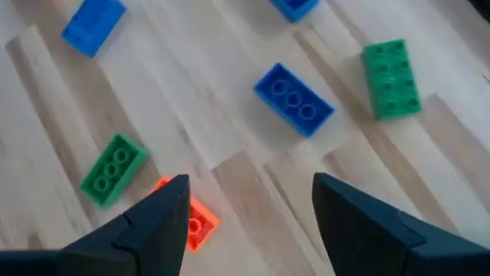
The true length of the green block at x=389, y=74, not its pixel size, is 6.1 cm.
